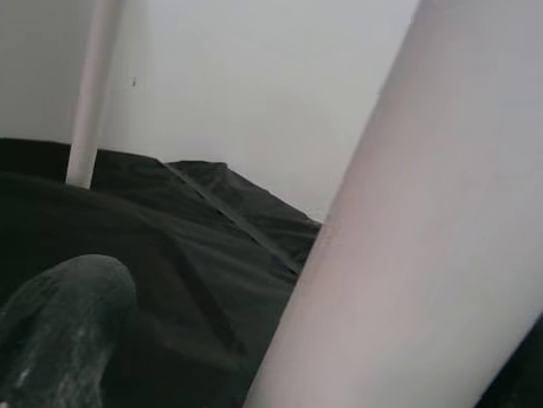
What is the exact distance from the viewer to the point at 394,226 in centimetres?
6.6

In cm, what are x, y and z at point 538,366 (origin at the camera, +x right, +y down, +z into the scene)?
(3.6, 2.2, 6.8)

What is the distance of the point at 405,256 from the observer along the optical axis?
0.065 metres

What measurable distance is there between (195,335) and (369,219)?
21.5 cm

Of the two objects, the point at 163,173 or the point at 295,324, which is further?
the point at 163,173

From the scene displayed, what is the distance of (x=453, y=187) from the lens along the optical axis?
6.3 centimetres

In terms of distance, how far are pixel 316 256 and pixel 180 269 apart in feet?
0.901

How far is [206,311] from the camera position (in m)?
0.292

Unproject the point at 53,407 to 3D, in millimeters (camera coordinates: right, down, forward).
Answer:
(-27, 26, 58)

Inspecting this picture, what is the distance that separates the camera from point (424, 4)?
6.9 cm

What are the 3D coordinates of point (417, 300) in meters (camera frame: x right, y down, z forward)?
(0.019, 0.013, 0.065)

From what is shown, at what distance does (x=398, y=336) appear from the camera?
66mm

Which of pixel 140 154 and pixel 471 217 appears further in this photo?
pixel 140 154

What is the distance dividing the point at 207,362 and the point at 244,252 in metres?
0.177

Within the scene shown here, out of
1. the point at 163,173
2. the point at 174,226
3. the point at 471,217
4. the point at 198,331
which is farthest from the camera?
the point at 163,173

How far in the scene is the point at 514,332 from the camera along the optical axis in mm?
68

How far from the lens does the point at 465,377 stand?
0.068 m

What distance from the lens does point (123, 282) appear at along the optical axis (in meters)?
0.083

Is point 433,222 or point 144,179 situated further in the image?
point 144,179

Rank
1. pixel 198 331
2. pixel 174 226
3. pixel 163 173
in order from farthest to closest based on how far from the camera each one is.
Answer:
pixel 163 173
pixel 174 226
pixel 198 331

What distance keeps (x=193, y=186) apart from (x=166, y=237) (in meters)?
0.193

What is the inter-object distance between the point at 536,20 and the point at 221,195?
1.717 ft
